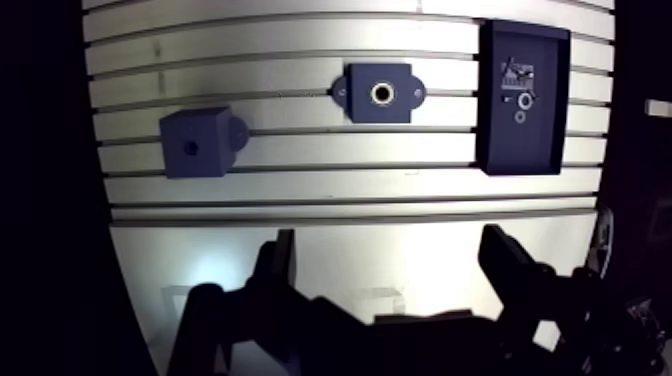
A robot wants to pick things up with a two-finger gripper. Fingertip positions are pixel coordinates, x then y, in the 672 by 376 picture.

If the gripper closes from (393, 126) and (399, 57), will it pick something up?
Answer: Yes

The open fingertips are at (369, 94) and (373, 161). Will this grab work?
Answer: No

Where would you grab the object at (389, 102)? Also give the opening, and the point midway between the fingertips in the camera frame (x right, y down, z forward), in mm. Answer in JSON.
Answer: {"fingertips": [[370, 126], [371, 56]], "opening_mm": 90, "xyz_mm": [62, -126, 471]}

